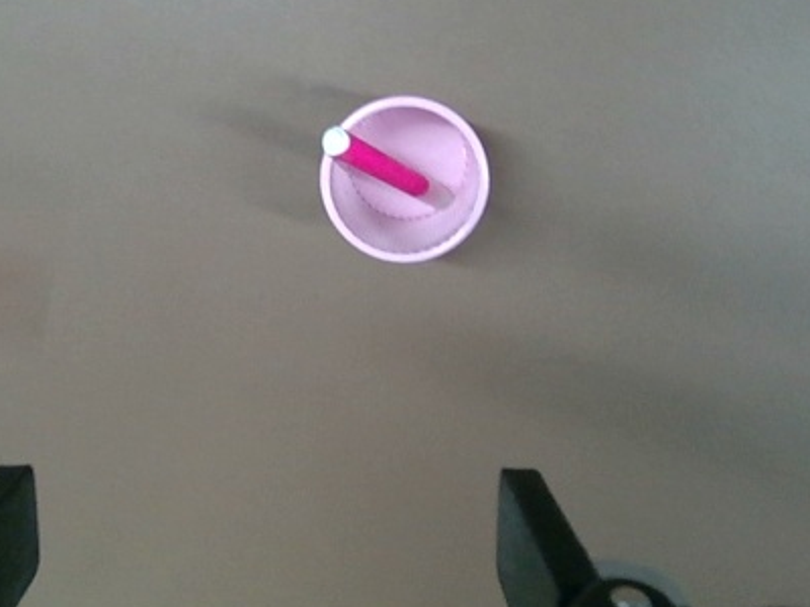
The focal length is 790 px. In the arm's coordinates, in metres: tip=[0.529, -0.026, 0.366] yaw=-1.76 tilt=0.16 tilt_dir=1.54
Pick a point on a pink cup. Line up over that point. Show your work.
Pink cup: pixel (389, 223)
Spot straight below the gripper: (387, 250)
Offset right in the image ~ 0.004 m
Offset up in the image ~ 0.022 m
Image right, in the arm's axes = (cos(yaw), sin(yaw)) = (cos(-1.76), sin(-1.76)) = (-0.188, -0.982)
Image up, in the arm's axes = (-sin(yaw), cos(yaw)) = (0.982, -0.188)
Move = offset right * image right + offset up * image up = 0.004 * (-0.188, -0.982) + 0.022 * (0.982, -0.188) = (0.021, -0.008) m
Goal = tip + move = (0.529, -0.026) + (0.021, -0.008) = (0.550, -0.034) m
Distance to move = sqrt(0.021**2 + (-0.008)**2) = 0.022 m
Lined up already (within 0.02 m)? 0.022 >= 0.02, so no
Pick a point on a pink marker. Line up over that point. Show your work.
Pink marker: pixel (341, 142)
Spot straight below the gripper: (387, 250)
Offset right in the image ~ -0.014 m
Offset up in the image ~ 0.075 m
Image right, in the arm's axes = (cos(yaw), sin(yaw)) = (cos(-1.76), sin(-1.76)) = (-0.188, -0.982)
Image up, in the arm's axes = (-sin(yaw), cos(yaw)) = (0.982, -0.188)
Move = offset right * image right + offset up * image up = -0.014 * (-0.188, -0.982) + 0.075 * (0.982, -0.188) = (0.076, 0.000) m
Goal = tip + move = (0.529, -0.026) + (0.076, 0.000) = (0.605, -0.026) m
Distance to move = sqrt(0.076**2 + 0.000**2) = 0.076 m
Lined up already (within 0.02 m)? 0.076 >= 0.02, so no
